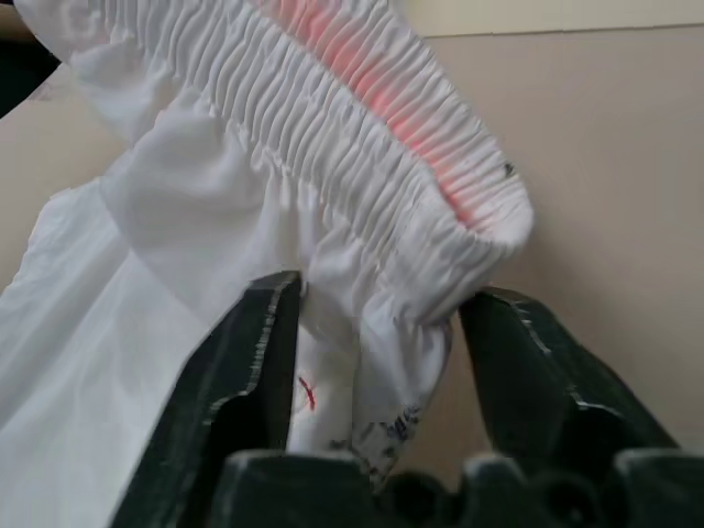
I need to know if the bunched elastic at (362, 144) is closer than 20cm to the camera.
Yes.
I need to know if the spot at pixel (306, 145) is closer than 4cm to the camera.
No.
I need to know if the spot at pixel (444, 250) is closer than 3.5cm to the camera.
No.
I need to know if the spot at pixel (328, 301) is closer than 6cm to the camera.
No.
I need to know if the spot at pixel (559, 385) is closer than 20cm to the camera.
Yes.
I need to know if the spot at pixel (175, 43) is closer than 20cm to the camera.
Yes.
